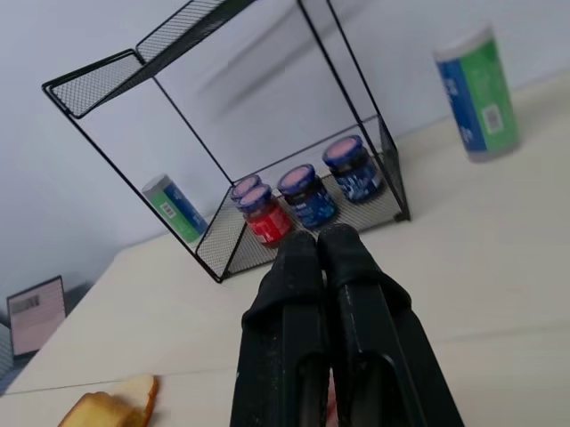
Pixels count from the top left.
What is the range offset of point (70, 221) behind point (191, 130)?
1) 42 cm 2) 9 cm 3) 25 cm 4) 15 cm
3

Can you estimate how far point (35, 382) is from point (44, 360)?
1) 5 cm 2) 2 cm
1

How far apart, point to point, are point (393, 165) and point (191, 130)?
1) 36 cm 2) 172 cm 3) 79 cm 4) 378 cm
1

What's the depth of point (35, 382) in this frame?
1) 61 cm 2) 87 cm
1

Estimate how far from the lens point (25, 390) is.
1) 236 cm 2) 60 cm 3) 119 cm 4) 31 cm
2

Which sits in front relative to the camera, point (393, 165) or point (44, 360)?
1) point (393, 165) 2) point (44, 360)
1

